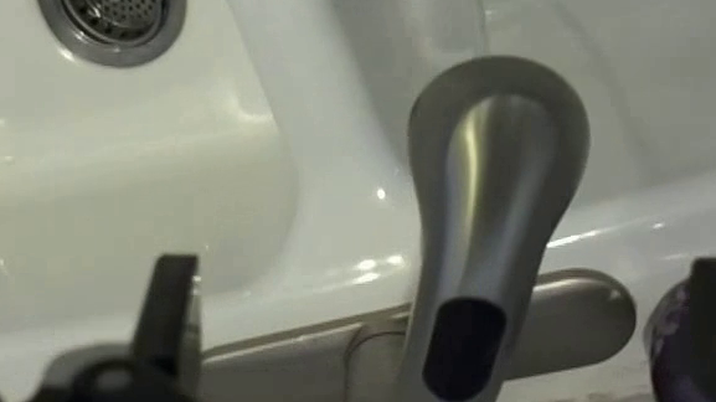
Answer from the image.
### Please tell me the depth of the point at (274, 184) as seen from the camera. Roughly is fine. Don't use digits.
Six hundred twenty millimetres.

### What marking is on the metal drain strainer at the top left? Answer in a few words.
Small round holes

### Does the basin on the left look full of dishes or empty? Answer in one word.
Empty

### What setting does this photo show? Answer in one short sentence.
It looks down on a shiny white sink with a metal faucet.

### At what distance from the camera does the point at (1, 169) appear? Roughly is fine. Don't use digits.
Seven hundred thirty-seven millimetres.

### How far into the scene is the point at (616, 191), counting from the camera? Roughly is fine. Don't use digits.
Four hundred seventy-nine millimetres.

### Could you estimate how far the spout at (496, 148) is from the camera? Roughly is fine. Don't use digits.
Two hundred fifty-nine millimetres.

